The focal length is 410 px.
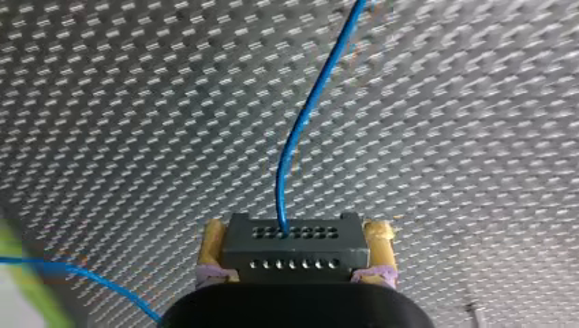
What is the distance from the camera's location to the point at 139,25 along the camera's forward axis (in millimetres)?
309

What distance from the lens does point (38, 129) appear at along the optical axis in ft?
1.249

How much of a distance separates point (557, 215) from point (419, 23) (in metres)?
0.241

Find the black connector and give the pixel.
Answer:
(297,246)

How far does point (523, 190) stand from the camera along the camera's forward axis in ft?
1.243

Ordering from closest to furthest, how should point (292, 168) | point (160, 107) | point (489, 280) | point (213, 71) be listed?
point (213, 71) → point (160, 107) → point (292, 168) → point (489, 280)

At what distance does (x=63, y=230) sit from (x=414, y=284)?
1.347ft

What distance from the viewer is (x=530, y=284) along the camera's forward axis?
1.520 feet

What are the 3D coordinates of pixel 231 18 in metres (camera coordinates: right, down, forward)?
(-0.043, -0.114, 0.300)

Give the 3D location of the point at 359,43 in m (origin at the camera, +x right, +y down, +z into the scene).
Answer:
(0.051, -0.098, 0.304)

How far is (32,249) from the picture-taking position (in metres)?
0.503

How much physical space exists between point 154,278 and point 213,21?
345mm

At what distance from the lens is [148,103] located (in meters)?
0.353

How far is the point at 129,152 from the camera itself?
0.390 metres

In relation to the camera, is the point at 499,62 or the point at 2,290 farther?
the point at 2,290

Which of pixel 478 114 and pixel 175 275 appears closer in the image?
pixel 478 114

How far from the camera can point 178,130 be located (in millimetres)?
368

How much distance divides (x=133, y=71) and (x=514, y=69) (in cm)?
29.5
